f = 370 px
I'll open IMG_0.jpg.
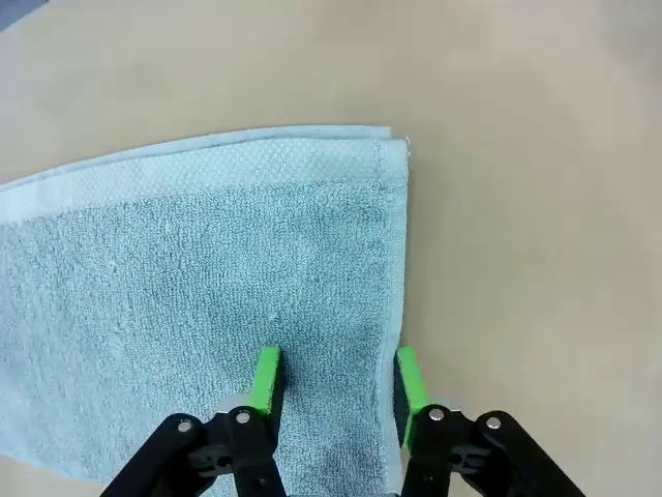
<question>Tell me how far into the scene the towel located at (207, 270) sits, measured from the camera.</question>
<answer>Roughly 0.151 metres.</answer>
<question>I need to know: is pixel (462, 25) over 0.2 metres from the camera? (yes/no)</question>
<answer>No.</answer>
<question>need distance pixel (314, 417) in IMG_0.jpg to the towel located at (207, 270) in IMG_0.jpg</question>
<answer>Roughly 0.078 metres.</answer>
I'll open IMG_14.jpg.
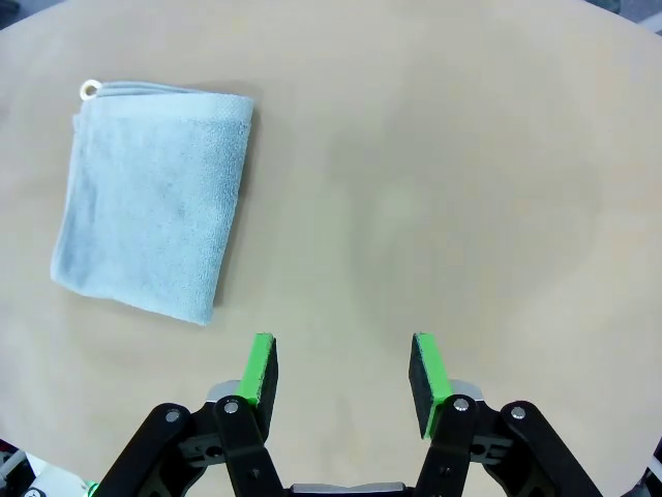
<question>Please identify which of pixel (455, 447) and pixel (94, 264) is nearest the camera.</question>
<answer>Pixel (455, 447).</answer>
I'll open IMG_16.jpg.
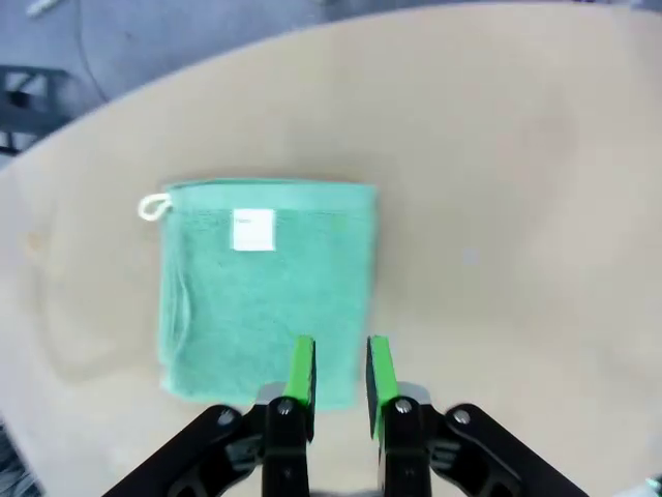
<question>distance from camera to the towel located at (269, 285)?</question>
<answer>Roughly 0.303 metres.</answer>
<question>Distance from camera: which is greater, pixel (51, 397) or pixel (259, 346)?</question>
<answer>Pixel (51, 397).</answer>
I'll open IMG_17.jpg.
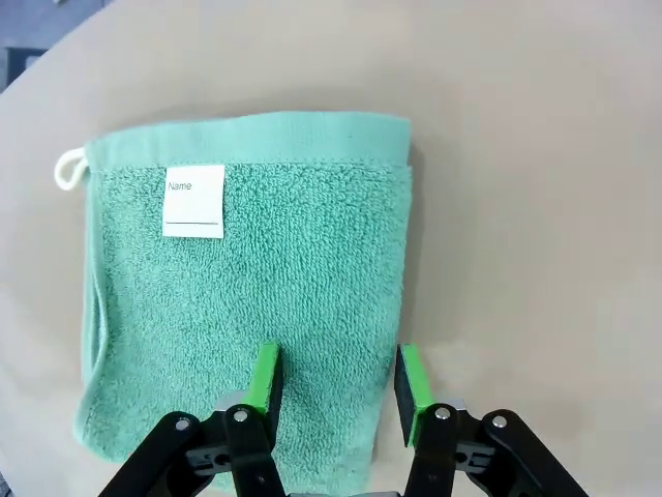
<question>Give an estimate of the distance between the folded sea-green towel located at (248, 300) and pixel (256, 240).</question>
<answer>Roughly 0.025 metres.</answer>
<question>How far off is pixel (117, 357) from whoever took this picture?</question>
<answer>Roughly 0.169 metres.</answer>
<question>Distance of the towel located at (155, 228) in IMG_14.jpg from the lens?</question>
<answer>Roughly 0.301 metres.</answer>
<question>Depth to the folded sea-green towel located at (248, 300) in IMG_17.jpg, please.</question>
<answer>Roughly 0.148 metres.</answer>
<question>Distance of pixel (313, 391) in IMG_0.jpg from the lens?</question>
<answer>Roughly 0.153 metres.</answer>
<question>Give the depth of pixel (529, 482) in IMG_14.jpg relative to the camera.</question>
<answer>Roughly 0.078 metres.</answer>
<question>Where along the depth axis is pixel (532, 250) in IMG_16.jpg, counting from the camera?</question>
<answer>Roughly 0.281 metres.</answer>
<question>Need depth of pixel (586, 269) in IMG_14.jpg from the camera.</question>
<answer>Roughly 0.290 metres.</answer>
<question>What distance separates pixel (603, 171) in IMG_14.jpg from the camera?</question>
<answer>Roughly 0.275 metres.</answer>
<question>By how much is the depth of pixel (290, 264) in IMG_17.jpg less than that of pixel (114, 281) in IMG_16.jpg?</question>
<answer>0.186 metres.</answer>
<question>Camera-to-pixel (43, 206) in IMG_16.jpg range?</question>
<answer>Roughly 0.321 metres.</answer>
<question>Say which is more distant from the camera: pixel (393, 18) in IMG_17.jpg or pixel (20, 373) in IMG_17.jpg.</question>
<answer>Pixel (20, 373) in IMG_17.jpg.</answer>
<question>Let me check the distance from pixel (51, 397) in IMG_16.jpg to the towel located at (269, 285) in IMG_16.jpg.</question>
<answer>Roughly 0.373 metres.</answer>
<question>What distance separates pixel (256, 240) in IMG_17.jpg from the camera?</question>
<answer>Roughly 0.143 metres.</answer>
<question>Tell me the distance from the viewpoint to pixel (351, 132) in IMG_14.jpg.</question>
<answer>Roughly 0.283 metres.</answer>
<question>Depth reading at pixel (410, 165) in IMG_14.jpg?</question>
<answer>Roughly 0.285 metres.</answer>
